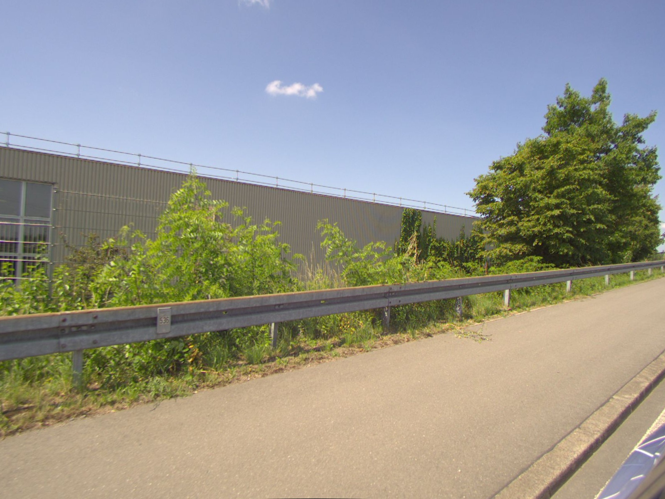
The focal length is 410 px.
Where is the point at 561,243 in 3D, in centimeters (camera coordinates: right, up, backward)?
(954, 22, -1759)

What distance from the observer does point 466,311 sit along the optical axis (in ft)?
24.6

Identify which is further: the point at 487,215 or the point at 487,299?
the point at 487,215

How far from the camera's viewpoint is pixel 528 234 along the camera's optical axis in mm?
19963

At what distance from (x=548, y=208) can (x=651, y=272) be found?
243 inches

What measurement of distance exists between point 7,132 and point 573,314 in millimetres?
25043

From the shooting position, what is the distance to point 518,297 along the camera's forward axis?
9787 mm

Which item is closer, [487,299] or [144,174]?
[487,299]

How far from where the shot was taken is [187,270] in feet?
15.7

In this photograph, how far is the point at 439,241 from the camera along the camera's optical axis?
3918 cm

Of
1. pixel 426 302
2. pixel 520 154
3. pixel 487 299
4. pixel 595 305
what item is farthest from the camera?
pixel 520 154

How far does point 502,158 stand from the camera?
2000 cm

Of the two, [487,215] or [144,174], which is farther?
[144,174]

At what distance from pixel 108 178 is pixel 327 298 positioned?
2192 centimetres

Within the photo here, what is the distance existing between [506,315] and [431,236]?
31241mm

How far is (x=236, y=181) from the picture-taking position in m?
27.1

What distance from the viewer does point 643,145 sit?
2245 cm

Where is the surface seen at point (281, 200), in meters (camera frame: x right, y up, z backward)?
(-3.65, 3.37, -29.14)

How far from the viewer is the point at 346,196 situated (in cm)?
3244

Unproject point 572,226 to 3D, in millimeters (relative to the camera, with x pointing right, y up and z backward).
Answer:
(10009, 957, -17635)

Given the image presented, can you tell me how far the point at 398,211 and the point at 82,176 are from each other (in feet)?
78.5

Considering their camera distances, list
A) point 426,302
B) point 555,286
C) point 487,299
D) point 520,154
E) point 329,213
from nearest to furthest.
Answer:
point 426,302 < point 487,299 < point 555,286 < point 520,154 < point 329,213

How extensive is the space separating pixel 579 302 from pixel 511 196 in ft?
33.1
